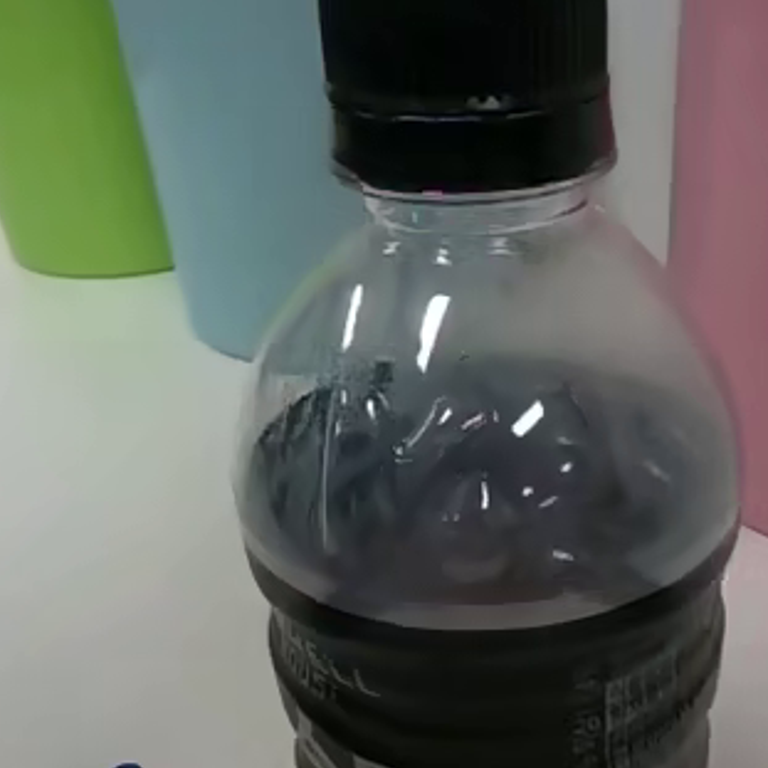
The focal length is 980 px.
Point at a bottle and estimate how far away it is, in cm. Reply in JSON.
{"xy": [487, 509], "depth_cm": 10.3}
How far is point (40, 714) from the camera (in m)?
0.26
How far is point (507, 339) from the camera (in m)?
0.10
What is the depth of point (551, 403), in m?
0.10
